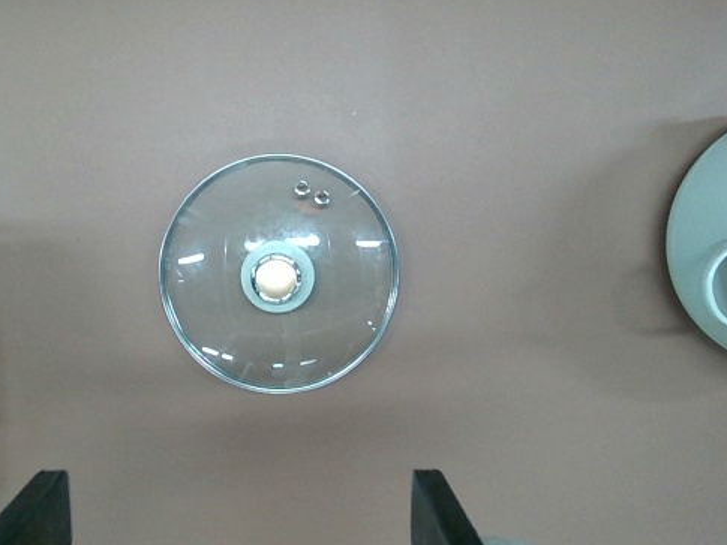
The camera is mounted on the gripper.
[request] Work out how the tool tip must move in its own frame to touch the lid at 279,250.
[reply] Right: 0.010 m / up: 0.040 m / forward: 0.399 m.
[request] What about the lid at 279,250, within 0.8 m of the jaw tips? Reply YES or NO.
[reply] YES.
